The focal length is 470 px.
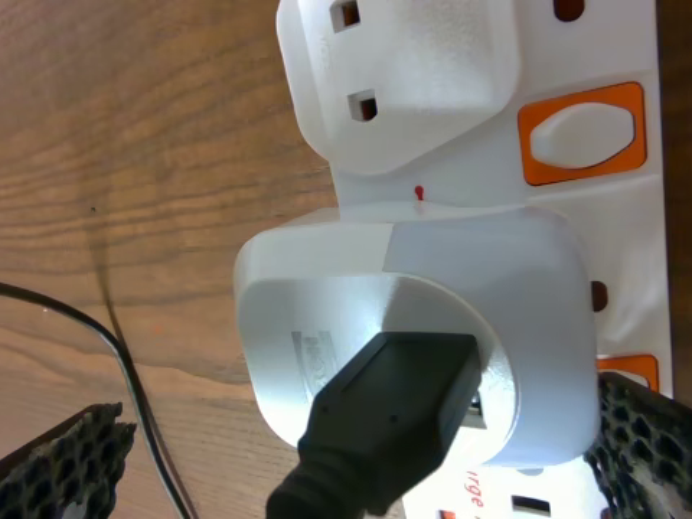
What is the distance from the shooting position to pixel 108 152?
178 millimetres

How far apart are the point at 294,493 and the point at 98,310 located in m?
0.205

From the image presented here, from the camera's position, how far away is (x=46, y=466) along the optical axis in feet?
0.244

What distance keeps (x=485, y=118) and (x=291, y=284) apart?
46 mm

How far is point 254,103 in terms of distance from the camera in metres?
0.142

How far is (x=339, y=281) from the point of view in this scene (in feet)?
0.250

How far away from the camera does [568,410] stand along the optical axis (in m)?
0.070

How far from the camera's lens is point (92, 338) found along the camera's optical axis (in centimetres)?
22.5

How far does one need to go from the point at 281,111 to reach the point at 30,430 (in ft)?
0.943

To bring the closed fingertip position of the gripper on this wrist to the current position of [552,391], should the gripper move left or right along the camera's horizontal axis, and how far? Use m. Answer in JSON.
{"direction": "right", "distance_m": 0.032}

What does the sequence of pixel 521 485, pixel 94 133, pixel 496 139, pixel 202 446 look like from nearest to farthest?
pixel 496 139 → pixel 521 485 → pixel 94 133 → pixel 202 446

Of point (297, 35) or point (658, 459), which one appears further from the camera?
point (297, 35)

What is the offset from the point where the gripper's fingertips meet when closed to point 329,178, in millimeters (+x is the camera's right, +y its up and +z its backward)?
(-3, 58, -43)

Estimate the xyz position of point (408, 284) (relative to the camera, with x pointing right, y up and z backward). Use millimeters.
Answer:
(9, -4, -71)

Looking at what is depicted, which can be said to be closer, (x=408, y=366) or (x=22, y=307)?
(x=408, y=366)

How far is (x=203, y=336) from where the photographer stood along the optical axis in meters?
0.187

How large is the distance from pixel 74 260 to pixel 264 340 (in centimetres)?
16.5

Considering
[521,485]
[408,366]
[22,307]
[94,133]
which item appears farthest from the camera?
[22,307]

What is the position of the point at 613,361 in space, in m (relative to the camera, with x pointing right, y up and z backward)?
(0.055, -0.021, -0.097)

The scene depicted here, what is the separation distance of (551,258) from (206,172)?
0.123 m

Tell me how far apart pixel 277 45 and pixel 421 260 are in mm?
92

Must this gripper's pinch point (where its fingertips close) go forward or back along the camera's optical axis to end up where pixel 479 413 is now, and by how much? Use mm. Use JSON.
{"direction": "back", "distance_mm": 21}

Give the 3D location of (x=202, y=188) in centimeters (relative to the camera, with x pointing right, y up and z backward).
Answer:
(-5.0, 2.5, -16.2)

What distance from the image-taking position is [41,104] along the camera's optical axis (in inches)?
7.37

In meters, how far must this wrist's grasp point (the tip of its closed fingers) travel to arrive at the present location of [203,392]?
0.122

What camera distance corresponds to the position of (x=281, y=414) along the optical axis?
9.4cm

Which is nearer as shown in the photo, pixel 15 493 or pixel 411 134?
pixel 15 493
